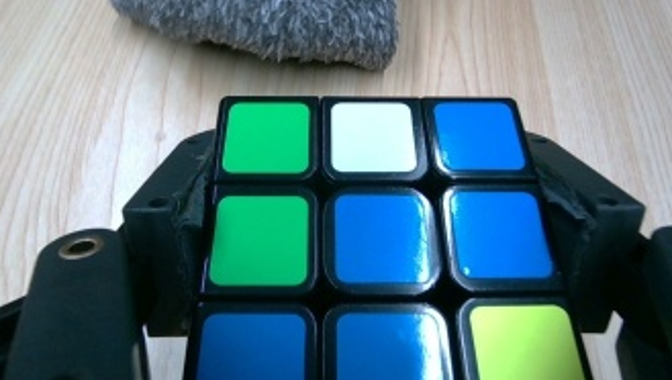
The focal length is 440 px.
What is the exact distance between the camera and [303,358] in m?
0.07

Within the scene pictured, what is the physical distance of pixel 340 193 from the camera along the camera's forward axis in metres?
0.08

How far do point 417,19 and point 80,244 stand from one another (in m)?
0.17

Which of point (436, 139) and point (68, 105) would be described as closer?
point (436, 139)

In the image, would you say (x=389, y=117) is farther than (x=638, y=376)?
Yes

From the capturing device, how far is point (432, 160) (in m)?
0.08

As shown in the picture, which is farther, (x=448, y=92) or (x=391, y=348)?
(x=448, y=92)

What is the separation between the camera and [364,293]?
0.07 meters

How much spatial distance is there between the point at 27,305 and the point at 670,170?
0.624 ft

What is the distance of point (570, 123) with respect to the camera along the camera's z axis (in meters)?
0.17

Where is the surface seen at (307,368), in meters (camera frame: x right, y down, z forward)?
(-0.004, 0.026, 0.065)

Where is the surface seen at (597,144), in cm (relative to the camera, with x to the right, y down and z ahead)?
(9.8, -1.7, 16.5)

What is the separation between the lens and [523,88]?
0.18 m

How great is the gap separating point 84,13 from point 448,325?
0.735 ft

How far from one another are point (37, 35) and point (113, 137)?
0.258 feet

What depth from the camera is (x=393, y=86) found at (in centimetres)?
18.1

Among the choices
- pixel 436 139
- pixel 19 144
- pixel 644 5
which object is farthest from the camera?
pixel 644 5

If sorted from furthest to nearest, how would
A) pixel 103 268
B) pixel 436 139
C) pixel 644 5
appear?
pixel 644 5 > pixel 436 139 > pixel 103 268

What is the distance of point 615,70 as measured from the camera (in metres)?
0.18

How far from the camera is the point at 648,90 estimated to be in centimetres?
17.5

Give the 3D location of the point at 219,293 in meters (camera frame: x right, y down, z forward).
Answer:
(-0.019, 0.016, 0.071)

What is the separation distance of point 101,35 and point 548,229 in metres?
0.21
